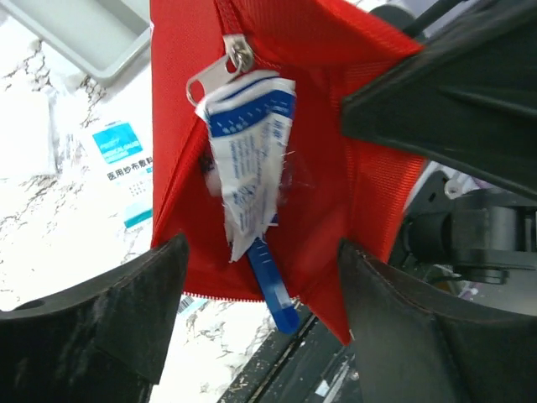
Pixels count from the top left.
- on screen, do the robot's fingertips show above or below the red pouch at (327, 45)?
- The robot's fingertips appear below the red pouch at (327, 45) in the image.
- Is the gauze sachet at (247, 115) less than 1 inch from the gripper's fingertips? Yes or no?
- no
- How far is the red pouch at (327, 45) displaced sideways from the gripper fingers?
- To line the gripper up with the red pouch at (327, 45), it needs to move 2.2 centimetres to the right.
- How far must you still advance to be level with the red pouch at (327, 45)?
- In the pointing direction, the distance still to close between the jaws and the red pouch at (327, 45) is 1.3 centimetres.
